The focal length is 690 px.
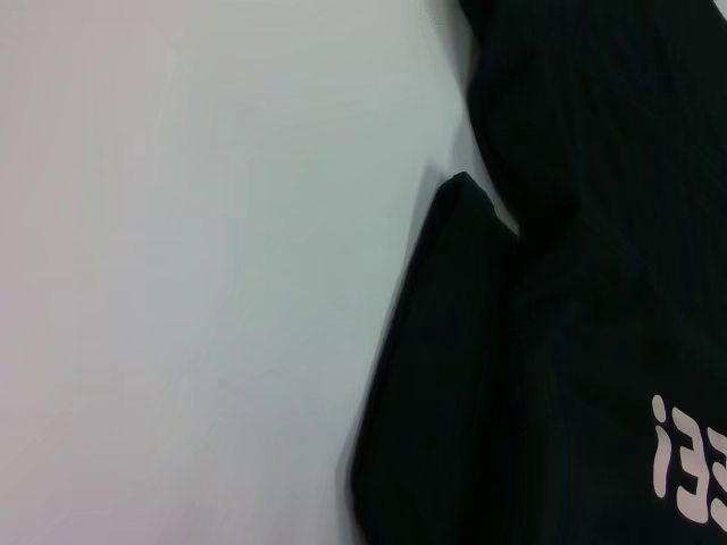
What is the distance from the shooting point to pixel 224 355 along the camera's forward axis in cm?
18.2

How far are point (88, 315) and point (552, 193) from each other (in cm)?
21.6

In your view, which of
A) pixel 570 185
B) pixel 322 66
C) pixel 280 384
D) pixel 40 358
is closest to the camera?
pixel 40 358

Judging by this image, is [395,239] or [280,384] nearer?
[280,384]

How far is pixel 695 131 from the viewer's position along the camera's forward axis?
19.65 inches

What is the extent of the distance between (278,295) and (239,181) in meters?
0.035

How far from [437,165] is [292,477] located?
0.141 meters

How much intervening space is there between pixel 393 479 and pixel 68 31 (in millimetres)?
153

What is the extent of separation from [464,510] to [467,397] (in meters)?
0.038

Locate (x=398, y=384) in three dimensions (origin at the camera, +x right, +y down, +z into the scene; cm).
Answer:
(1.4, 3.5, 22.2)

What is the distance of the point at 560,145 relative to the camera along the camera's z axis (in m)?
0.318

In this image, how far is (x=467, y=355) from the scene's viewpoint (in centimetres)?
25.1

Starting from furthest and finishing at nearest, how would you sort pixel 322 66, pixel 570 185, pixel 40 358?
1. pixel 570 185
2. pixel 322 66
3. pixel 40 358

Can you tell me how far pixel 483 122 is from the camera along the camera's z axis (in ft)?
1.009

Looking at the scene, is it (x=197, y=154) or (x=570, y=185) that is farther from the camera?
(x=570, y=185)

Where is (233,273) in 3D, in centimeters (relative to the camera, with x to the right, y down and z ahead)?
(-3.4, -0.1, 19.1)

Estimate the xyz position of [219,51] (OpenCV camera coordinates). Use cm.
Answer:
(-4.1, -6.8, 21.0)

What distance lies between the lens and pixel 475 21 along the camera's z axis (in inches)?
12.79

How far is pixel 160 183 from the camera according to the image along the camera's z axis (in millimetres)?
183

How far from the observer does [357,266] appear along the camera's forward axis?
8.91 inches

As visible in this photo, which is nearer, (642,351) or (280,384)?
(280,384)

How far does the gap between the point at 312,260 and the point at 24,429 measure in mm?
96

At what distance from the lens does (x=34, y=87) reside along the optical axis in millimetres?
166
